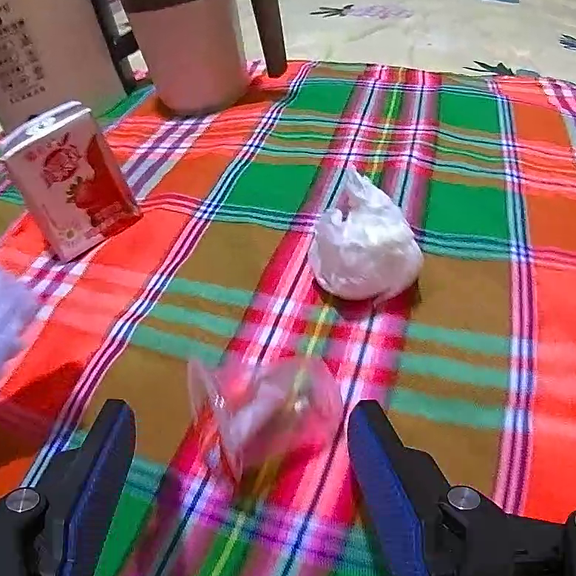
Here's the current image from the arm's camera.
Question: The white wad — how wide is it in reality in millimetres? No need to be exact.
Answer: 45 mm

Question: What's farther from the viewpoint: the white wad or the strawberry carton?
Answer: The strawberry carton

